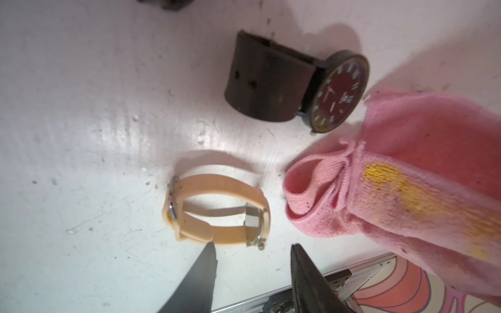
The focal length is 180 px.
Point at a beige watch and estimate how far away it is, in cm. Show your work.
Position in the image: (194, 229)
Edge pixels: (164, 204), (269, 215)
Span in the image = √((269 - 164)² + (215 - 204)²) = 106 px
Physical span ≈ 6.0 cm
Depth = focal length × physical span / span in the image = 180 × 6.0 / 106 = 10.2 cm
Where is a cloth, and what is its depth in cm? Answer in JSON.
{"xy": [409, 186], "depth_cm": 10.6}
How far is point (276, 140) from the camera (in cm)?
11.2
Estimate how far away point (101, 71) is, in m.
0.065
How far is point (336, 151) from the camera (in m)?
0.137
